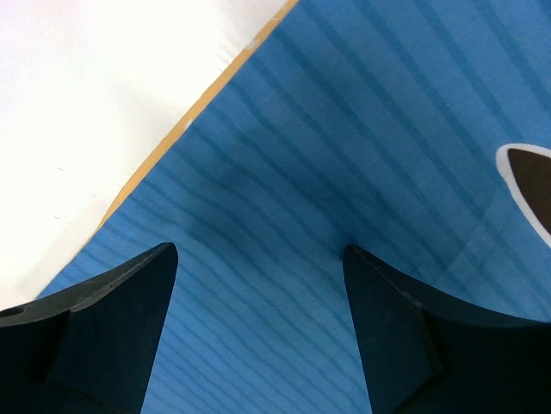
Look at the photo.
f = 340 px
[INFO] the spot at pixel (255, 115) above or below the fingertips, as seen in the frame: above
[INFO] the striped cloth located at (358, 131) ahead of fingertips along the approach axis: 17 mm
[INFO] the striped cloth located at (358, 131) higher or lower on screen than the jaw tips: higher
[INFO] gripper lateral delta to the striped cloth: 36 mm to the right
